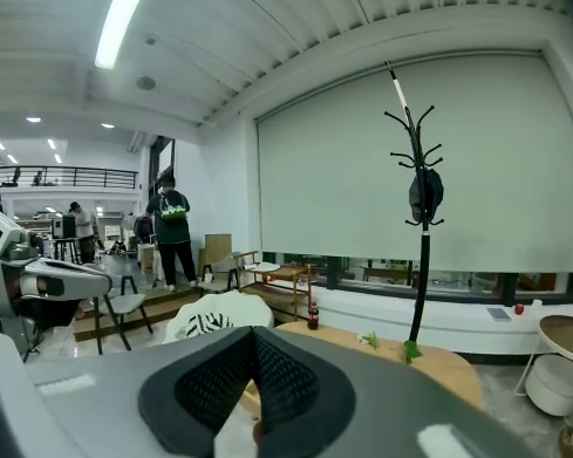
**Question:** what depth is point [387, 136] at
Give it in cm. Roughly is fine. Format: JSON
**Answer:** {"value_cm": 134}

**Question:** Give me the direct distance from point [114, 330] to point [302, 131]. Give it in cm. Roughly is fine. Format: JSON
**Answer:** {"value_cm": 281}

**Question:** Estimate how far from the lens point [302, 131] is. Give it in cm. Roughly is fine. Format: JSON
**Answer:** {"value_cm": 177}

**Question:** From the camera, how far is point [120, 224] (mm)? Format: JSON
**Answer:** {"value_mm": 4394}

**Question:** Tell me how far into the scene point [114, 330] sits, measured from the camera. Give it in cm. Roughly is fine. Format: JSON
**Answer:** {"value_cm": 106}

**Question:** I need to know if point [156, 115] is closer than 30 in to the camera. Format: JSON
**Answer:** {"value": false}

